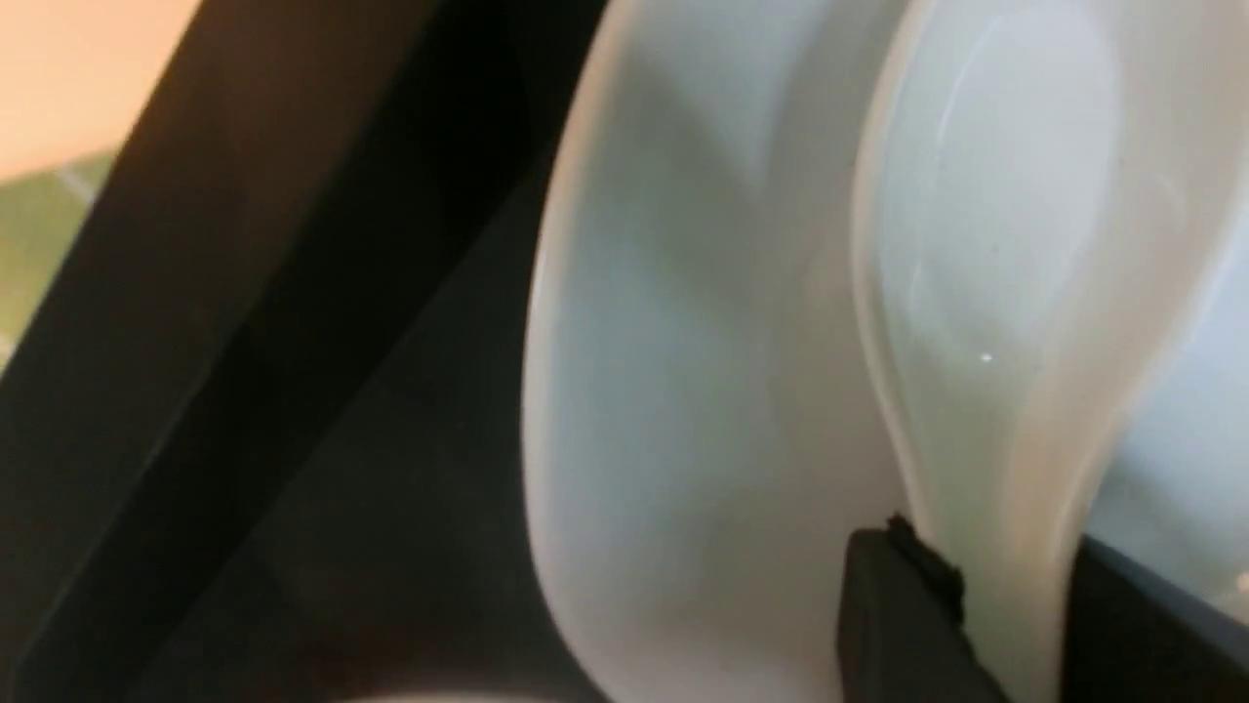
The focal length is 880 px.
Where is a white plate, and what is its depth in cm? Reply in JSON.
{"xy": [708, 460], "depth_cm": 13.2}
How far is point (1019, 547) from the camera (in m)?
0.12
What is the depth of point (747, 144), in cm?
11.9
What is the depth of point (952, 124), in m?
0.11
